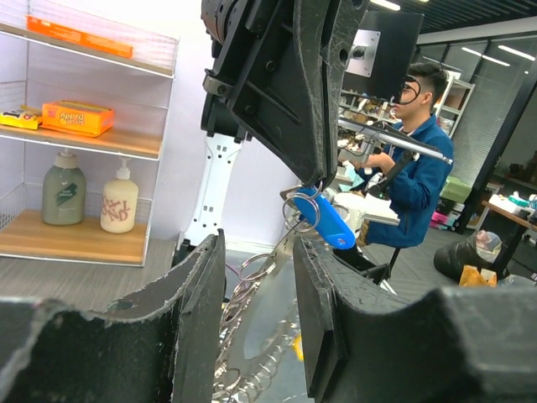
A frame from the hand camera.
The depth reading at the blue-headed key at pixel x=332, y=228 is 0.171 m.
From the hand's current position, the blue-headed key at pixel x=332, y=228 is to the right.
